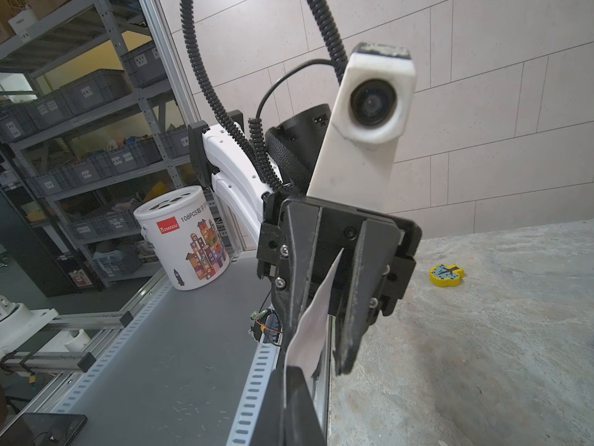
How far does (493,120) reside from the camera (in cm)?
55.7

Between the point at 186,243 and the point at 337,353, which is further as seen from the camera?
the point at 186,243

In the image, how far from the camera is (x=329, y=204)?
6.15 inches

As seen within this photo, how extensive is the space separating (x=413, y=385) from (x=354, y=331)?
30.5 cm

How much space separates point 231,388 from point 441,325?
354 millimetres

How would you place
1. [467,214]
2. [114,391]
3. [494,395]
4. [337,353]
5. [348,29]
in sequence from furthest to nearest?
[467,214], [348,29], [114,391], [494,395], [337,353]

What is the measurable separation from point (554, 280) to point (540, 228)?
163 millimetres

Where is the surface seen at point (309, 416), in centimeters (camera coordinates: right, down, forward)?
(0.3, 4.7, 6.3)

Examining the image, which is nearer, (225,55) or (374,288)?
(374,288)

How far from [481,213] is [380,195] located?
618 mm

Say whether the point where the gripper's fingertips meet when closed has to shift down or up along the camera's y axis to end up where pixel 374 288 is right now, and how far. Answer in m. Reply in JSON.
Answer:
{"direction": "up", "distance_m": 0.025}

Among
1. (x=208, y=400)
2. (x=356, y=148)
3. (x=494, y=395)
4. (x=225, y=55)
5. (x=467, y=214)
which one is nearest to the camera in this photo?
(x=356, y=148)

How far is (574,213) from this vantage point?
0.598 m

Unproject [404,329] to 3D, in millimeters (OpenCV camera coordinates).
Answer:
(179, 166, 419)

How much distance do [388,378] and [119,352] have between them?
0.564m

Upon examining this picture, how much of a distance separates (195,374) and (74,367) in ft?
1.026

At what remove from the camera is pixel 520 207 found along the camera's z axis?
24.15 inches

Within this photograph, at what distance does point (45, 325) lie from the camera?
0.668 metres

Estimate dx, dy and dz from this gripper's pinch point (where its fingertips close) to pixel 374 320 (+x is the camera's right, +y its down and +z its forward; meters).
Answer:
(0.049, -0.003, 0.050)

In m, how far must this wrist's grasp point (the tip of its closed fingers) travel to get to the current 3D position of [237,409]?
0.348

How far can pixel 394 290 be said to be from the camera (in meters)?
0.163

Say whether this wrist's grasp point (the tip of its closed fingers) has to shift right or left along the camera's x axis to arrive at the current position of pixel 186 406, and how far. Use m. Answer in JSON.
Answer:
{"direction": "left", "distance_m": 0.176}

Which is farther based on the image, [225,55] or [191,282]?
[191,282]

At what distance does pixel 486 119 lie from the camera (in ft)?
1.833

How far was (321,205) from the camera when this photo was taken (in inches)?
6.05

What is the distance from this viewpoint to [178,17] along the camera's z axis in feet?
1.899

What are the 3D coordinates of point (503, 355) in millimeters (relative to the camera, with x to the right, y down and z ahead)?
(283, 169, 349)
